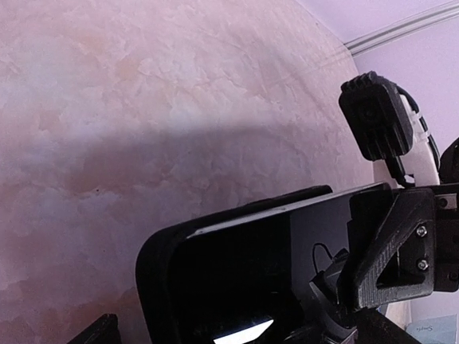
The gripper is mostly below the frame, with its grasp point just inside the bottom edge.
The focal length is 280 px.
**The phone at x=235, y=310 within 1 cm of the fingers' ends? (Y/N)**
N

